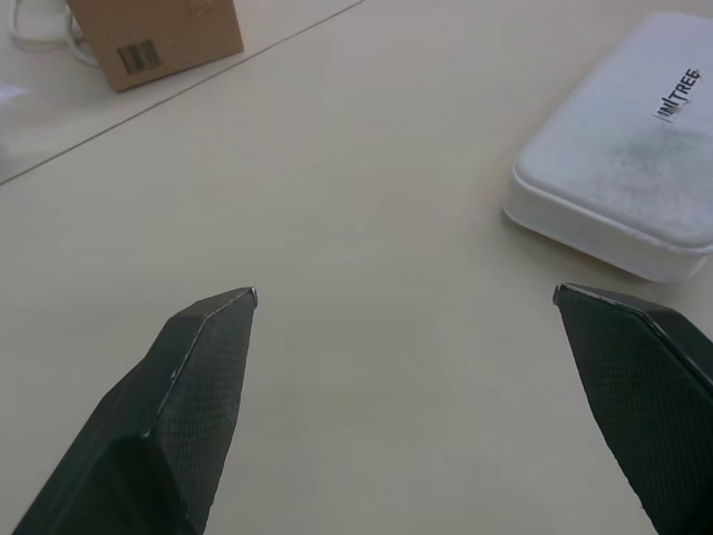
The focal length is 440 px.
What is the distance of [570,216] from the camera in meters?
0.187

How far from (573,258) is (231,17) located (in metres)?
0.264

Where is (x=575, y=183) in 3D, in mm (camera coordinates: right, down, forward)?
(94, -37, 188)

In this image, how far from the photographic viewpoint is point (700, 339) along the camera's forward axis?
6.7cm

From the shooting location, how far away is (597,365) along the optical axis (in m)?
0.082

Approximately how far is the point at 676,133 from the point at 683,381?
0.190m

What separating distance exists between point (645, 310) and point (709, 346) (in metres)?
0.011

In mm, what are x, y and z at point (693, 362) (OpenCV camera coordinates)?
(48, 13, 62)

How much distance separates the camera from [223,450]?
76mm

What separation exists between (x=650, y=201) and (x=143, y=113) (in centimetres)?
30.4

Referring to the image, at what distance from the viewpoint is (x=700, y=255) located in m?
0.170

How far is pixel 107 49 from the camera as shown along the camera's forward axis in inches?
10.69

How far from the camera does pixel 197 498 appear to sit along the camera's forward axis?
0.064 m

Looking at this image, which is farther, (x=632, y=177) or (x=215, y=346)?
(x=632, y=177)

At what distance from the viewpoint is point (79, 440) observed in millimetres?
56

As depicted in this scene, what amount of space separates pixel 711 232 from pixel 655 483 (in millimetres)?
146

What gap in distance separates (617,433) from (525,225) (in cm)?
14.2

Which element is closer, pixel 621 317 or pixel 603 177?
pixel 621 317

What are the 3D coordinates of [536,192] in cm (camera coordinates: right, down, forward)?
(7.9, -3.4, 19.1)

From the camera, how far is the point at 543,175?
0.629 ft

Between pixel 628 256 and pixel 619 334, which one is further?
pixel 628 256
